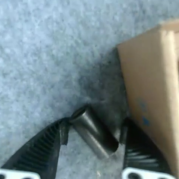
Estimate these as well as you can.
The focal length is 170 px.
### hey which is further back, the grey desk near (x=16, y=56) or the cardboard box near (x=148, y=82)
Farther: the grey desk

### How long is the black sleeve near (x=96, y=134) physically? Report lengths in cm.
It comes to about 3.4 cm.

### Give your best guess for how wide the black sleeve near (x=96, y=134) is. Report lengths in cm.
Probably around 1.6 cm.

